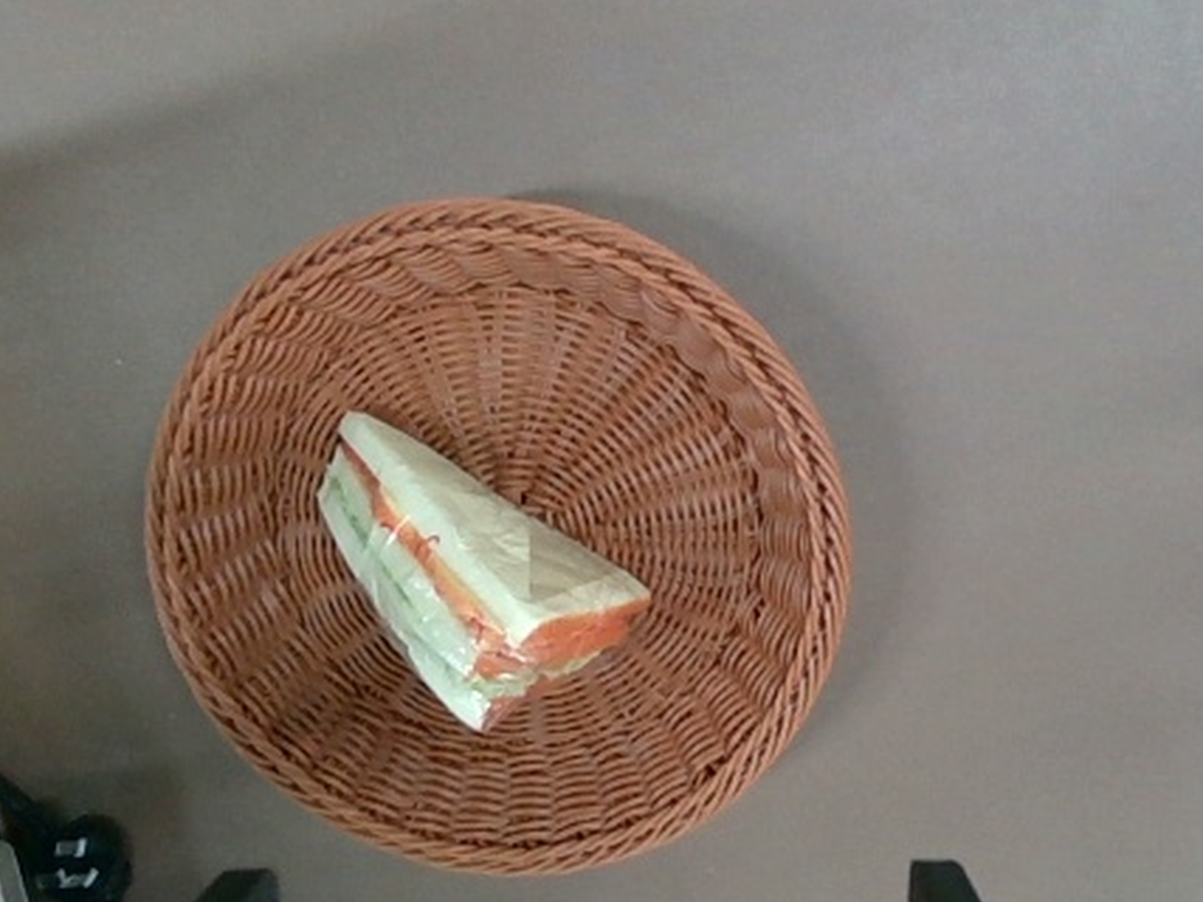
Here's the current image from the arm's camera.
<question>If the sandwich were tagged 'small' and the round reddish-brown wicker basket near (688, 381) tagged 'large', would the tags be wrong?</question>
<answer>no</answer>
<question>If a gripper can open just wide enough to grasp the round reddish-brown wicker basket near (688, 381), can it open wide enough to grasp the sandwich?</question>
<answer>yes</answer>
